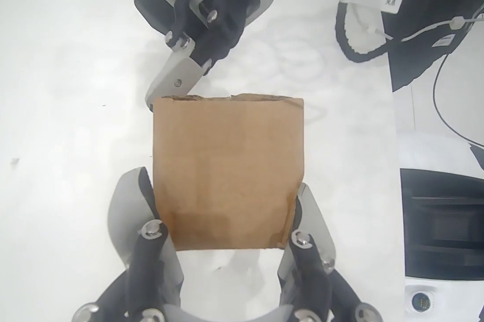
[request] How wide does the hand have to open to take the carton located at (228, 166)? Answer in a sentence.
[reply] From the image, the width of the carton located at (228, 166) is estimated at 8.5 centimetres.
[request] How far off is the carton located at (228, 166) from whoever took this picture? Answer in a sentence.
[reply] In this image, the depth of the carton located at (228, 166) is roughly 11.7 centimetres.
